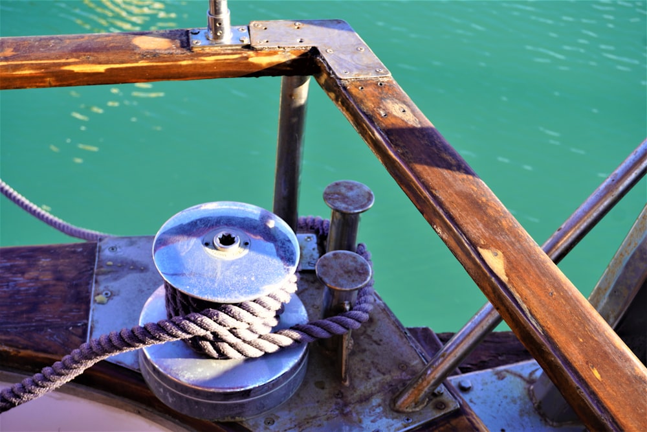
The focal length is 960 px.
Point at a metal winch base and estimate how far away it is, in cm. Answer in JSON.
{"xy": [222, 376], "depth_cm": 100.3}
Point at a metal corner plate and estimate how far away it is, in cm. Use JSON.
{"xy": [325, 41], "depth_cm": 107.4}
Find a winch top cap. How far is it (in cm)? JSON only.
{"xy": [225, 252], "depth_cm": 99.4}
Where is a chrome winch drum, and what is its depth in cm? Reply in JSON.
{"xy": [224, 277], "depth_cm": 97.5}
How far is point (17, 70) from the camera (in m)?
0.996
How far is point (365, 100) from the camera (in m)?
0.990
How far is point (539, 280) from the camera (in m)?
0.806
